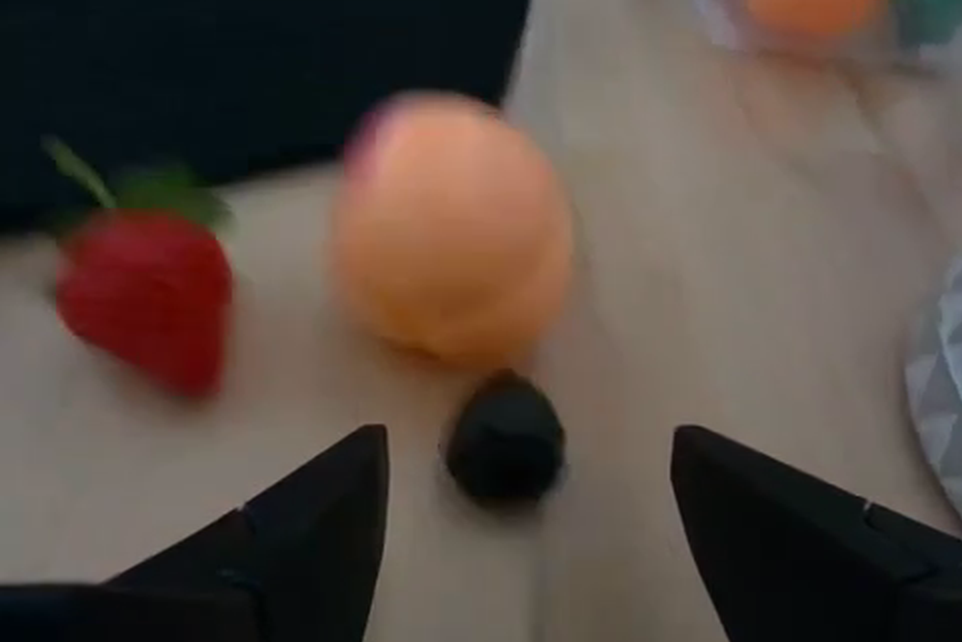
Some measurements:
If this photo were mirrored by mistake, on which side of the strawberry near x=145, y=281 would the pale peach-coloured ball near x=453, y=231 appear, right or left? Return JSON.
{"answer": "left"}

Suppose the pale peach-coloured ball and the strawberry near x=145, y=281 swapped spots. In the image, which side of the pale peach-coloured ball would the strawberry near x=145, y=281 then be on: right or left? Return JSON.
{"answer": "right"}

